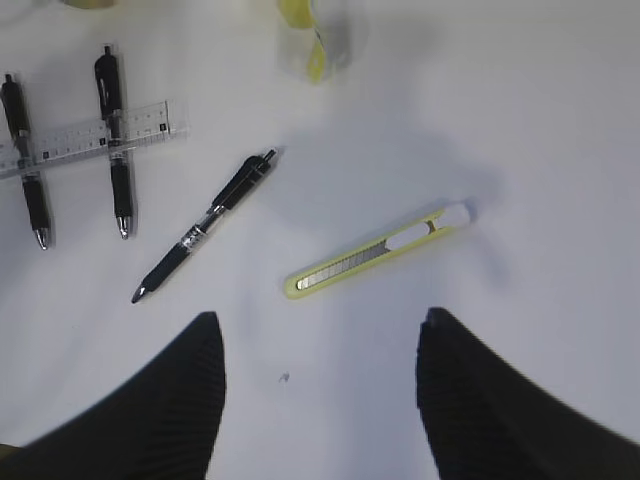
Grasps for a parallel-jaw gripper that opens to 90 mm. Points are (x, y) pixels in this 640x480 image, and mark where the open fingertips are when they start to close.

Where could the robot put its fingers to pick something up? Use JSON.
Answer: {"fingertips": [[188, 213], [219, 245]]}

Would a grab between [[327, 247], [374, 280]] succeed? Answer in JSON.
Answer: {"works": false, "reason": "slips"}

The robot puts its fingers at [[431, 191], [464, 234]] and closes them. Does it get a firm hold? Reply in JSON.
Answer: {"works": false, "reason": "off_balance"}

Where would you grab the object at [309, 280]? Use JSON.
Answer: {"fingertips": [[360, 227], [384, 280]]}

